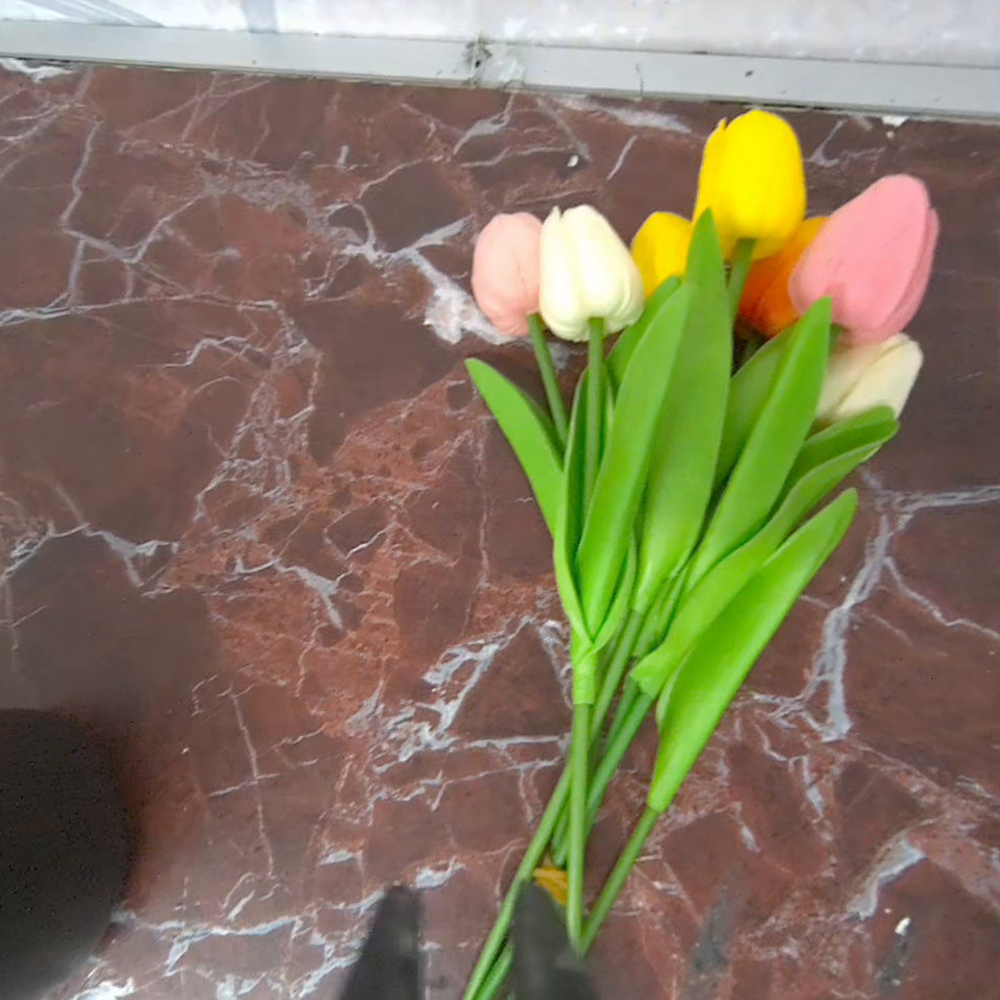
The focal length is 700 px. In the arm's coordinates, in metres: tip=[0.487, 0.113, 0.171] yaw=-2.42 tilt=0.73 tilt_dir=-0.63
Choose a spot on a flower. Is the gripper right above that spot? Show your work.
Flower: pixel (590, 283)
Spot straight below the gripper: (536, 784)
Error right in the image ≈ 0.027 m
Error up in the image ≈ 0.152 m
Image right, in the arm's axes = (cos(yaw), sin(yaw)) = (cos(-2.42), sin(-2.42)) = (-0.751, -0.661)
Image up, in the arm's axes = (-sin(yaw), cos(yaw)) = (0.661, -0.751)
Move = error right * image right + error up * image up = 0.027 * (-0.751, -0.661) + 0.152 * (0.661, -0.751) = (0.080, -0.132) m
Target = tip + move = (0.487, 0.113) + (0.080, -0.132) = (0.567, -0.019) m
Length of the move = sqrt(0.080^2 + (-0.132)^2) = 0.154 m
Lined up (within 0.02 m)? 0.154 >= 0.02, so no
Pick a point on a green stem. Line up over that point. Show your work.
Green stem: pixel (549, 377)
Spot straight below the gripper: (536, 784)
Error right in the image ≈ 0.011 m
Error up in the image ≈ 0.138 m
Image right, in the arm's axes = (cos(yaw), sin(yaw)) = (cos(-2.42), sin(-2.42)) = (-0.751, -0.661)
Image up, in the arm's axes = (-sin(yaw), cos(yaw)) = (0.661, -0.751)
Move = error right * image right + error up * image up = 0.011 * (-0.751, -0.661) + 0.138 * (0.661, -0.751) = (0.083, -0.111) m
Target = tip + move = (0.487, 0.113) + (0.083, -0.111) = (0.570, 0.002) m
Length of the move = sqrt(0.083^2 + (-0.111)^2) = 0.139 m
Lined up before moving (within 0.02 m)? 0.139 >= 0.02, so no
